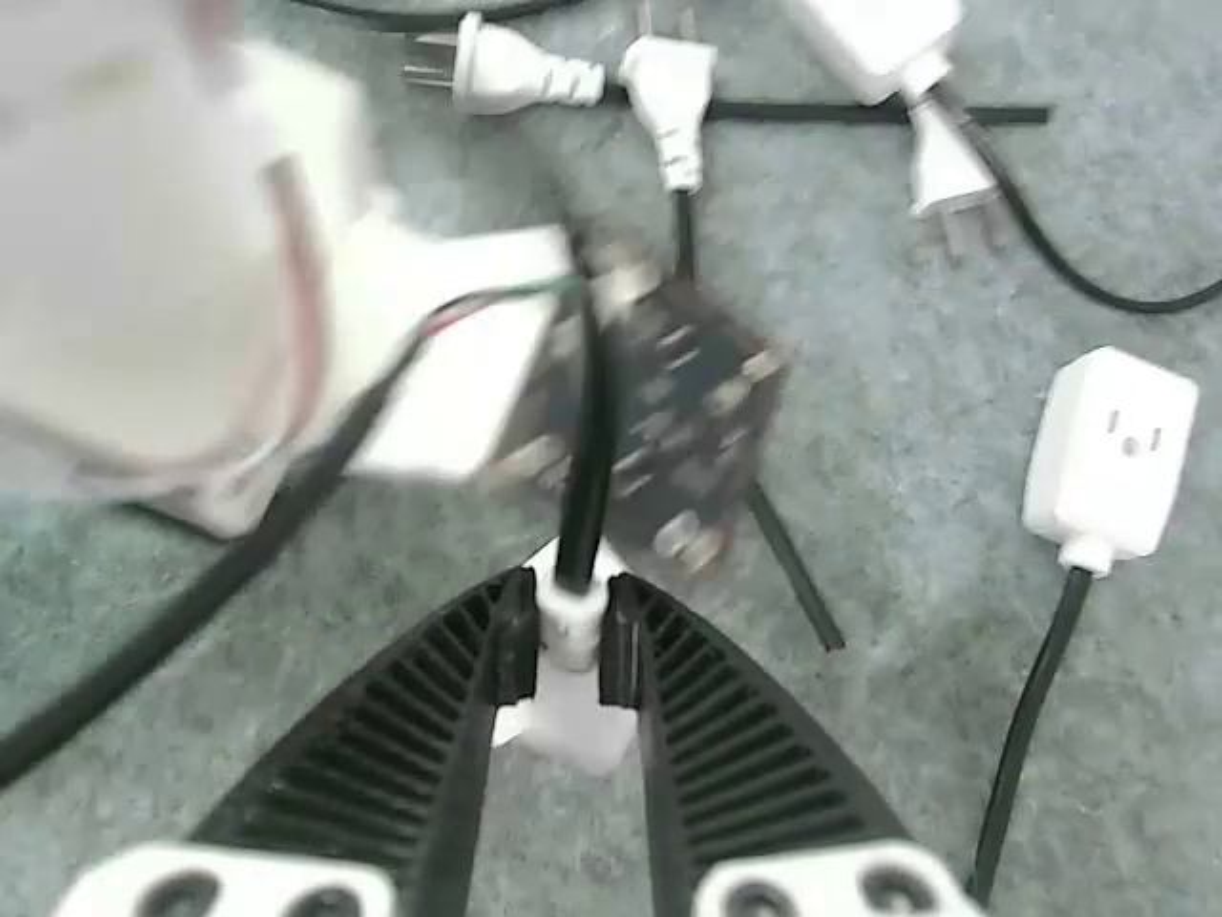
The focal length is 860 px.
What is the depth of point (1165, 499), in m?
0.220
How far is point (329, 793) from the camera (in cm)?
8.5
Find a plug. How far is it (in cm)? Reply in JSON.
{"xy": [1110, 453], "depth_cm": 22.0}
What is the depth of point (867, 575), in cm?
22.7
